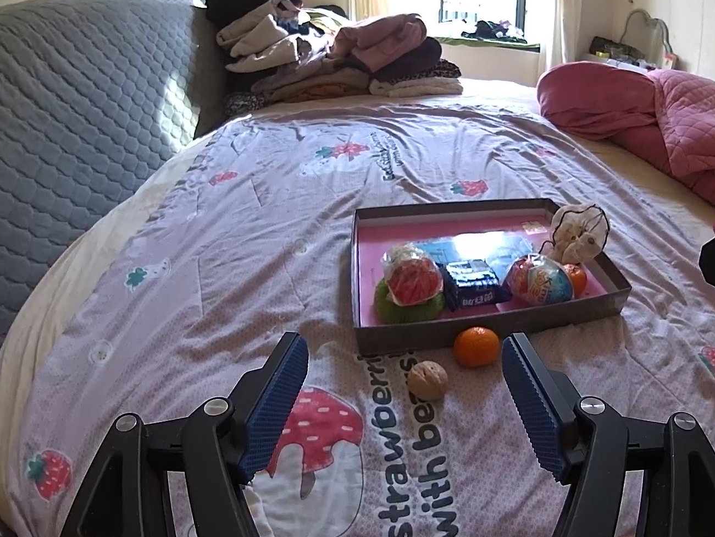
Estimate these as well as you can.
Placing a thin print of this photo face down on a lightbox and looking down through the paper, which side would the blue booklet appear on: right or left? Left.
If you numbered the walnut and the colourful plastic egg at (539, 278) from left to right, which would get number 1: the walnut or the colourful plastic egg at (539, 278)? The walnut.
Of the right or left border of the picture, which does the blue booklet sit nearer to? Right.
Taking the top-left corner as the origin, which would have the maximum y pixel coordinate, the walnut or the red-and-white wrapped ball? The walnut.
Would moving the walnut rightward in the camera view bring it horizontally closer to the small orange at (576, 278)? Yes.
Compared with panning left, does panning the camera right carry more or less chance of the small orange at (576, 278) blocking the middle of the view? More.
